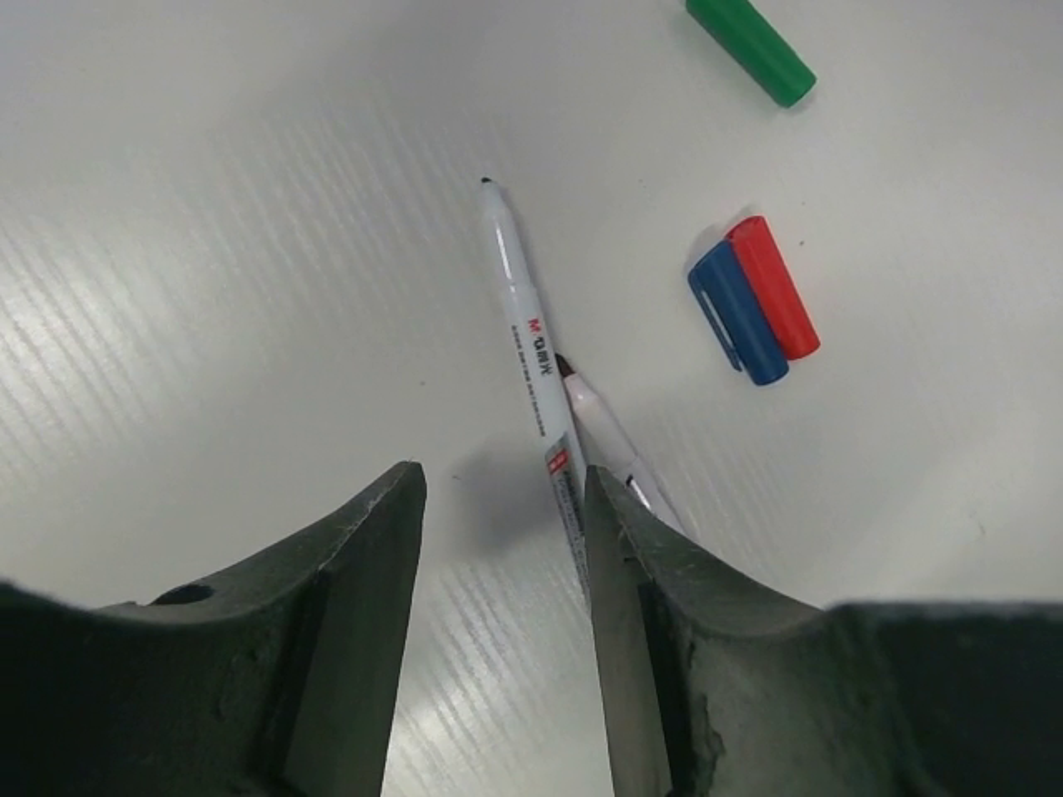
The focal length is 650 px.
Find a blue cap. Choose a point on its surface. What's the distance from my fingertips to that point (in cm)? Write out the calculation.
Where the fingertips would meet: at (535, 485), depth: about 14.9 cm
Blue cap: at (718, 281), depth: about 17.8 cm
Forward = object depth - fingertip depth = 17.8 - 14.9 = 2.9 cm
Right of the fingertips: about 5.0 cm
Down from the fingertips: about -5.2 cm
Total distance = sqrt(forward^2 + right^2 + down^2) = sqrt(2.9^2 + 5.0^2 + (-5.2)^2) = 7.8 cm
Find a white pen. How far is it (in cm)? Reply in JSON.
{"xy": [562, 457], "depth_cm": 18.1}
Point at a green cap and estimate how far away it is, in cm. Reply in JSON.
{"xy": [736, 24], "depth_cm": 17.3}
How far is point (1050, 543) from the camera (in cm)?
21.1
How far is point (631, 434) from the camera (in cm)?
18.5
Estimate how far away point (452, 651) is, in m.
0.181
